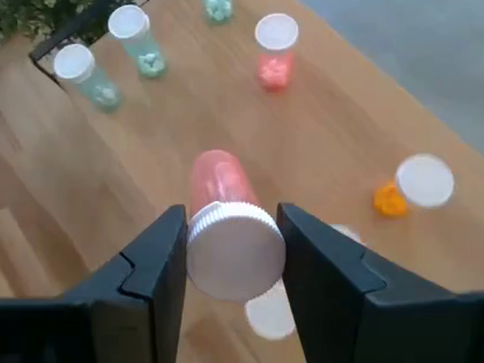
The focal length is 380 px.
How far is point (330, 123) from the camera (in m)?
0.27
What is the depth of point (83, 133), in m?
0.47
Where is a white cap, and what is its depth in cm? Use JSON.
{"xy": [235, 237], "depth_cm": 9.0}
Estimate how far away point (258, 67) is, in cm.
28.9
